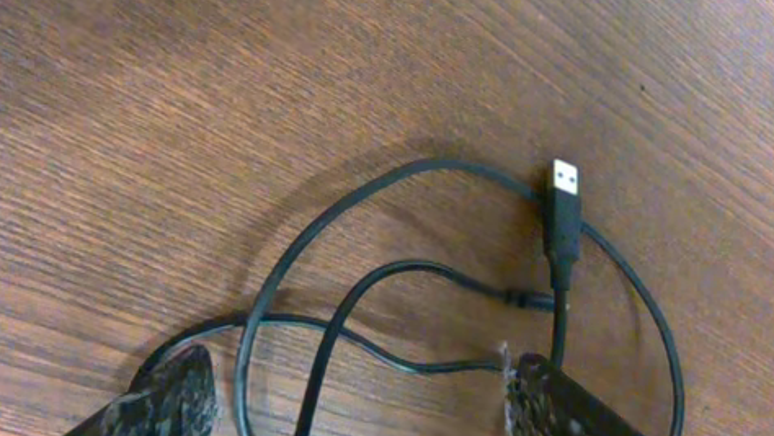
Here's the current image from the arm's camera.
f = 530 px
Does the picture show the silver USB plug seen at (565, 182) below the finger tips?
no
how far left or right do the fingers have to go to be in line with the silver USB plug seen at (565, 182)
0.074 m right
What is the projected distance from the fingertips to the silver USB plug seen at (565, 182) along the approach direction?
about 0.116 m
